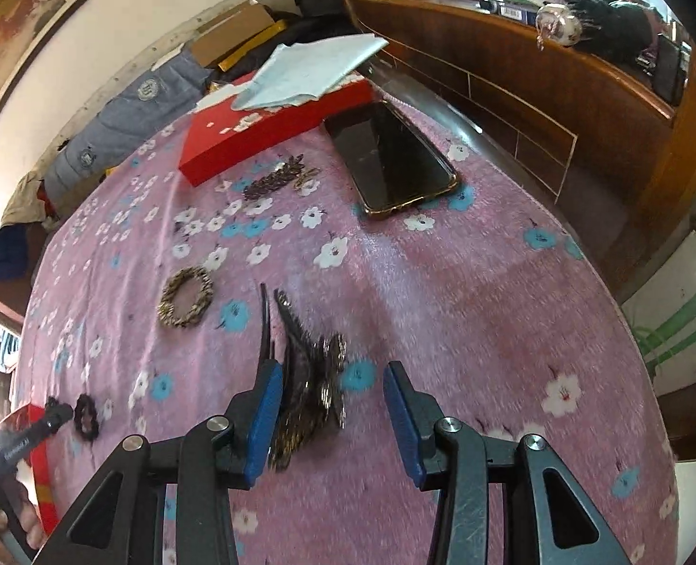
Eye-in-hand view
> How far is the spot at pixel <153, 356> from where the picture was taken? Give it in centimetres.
Around 20.8 centimetres.
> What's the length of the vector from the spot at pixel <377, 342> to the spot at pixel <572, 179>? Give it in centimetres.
approx 34.3 centimetres
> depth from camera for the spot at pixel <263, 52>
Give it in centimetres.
I'd say 82.0 centimetres.
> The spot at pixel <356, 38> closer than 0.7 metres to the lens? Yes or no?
Yes
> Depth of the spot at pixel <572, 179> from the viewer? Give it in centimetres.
Roughly 28.4 centimetres from the viewpoint.
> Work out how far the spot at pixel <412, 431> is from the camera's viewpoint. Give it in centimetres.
That's 7.4 centimetres.
